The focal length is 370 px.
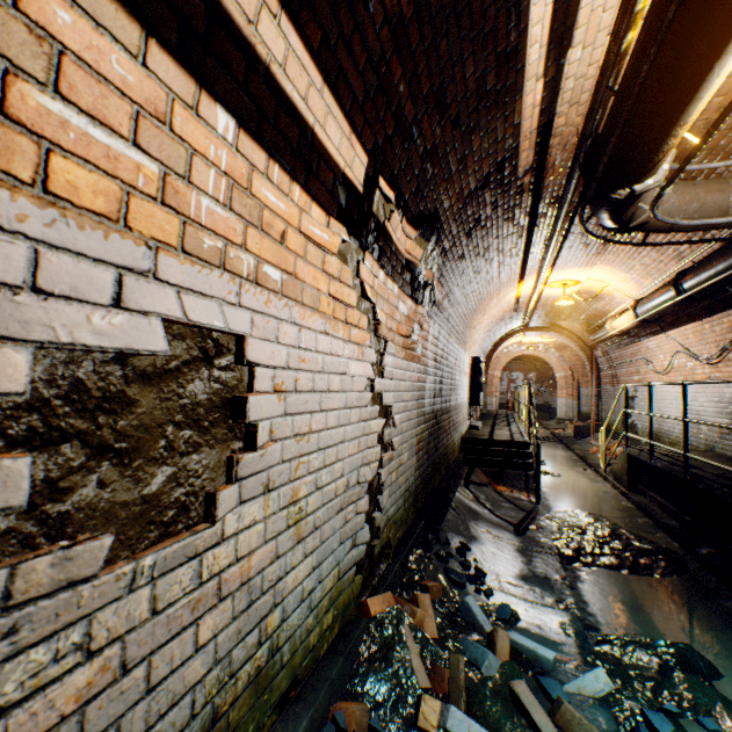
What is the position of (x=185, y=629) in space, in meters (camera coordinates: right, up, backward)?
(-0.50, -0.72, -1.02)

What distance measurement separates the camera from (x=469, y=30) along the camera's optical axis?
2188 millimetres

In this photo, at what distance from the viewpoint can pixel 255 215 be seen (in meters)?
1.24

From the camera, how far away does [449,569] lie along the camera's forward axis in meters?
3.34

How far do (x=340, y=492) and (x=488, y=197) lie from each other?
371 centimetres

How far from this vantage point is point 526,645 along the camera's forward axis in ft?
8.44

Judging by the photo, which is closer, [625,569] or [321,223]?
[321,223]

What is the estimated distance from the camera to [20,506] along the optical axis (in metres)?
0.61

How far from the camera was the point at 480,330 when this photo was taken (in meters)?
10.2

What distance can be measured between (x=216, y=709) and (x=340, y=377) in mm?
1333

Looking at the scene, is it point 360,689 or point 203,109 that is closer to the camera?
point 203,109

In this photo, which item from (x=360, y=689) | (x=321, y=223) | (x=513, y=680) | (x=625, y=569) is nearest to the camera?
(x=321, y=223)

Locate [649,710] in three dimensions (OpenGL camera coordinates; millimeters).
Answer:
(1700, -2068, -2233)

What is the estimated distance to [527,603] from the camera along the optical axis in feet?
10.8

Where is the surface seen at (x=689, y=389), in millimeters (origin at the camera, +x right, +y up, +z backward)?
(6814, -482, -7808)

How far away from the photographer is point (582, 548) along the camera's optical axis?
4.59 m

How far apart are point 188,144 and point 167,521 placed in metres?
0.98

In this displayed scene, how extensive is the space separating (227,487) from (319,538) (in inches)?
32.9

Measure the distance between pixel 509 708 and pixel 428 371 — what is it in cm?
291

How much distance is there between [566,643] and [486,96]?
13.7 ft

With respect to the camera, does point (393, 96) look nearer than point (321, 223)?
No

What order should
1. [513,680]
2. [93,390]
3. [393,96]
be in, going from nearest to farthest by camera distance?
[93,390]
[393,96]
[513,680]

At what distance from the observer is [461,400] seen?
8116mm
